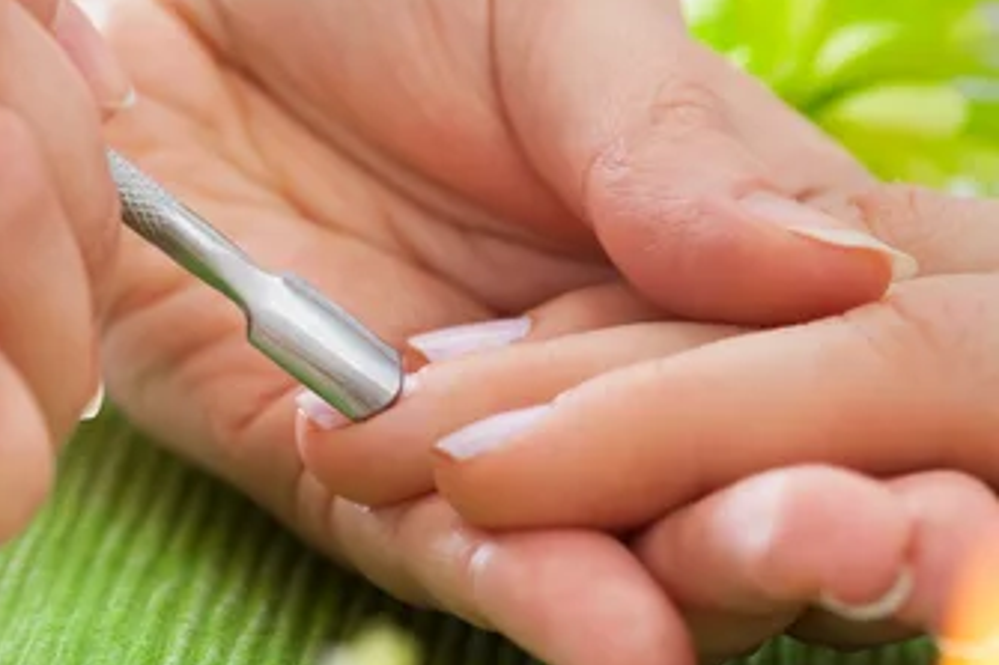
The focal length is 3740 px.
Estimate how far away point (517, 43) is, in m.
0.602
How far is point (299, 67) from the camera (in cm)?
65.2
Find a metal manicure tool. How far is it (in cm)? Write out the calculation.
Pixel: (269, 302)
Opposite edges: (108, 159), (392, 404)
Span in the image = √((392 - 108)² + (404 - 159)²) = 375 px
Actual span ≈ 5.5 cm
Distance from the camera = focal length · actual span / span in the image = 3740 · 5.5 / 375 = 54.9 cm
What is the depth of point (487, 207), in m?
0.619
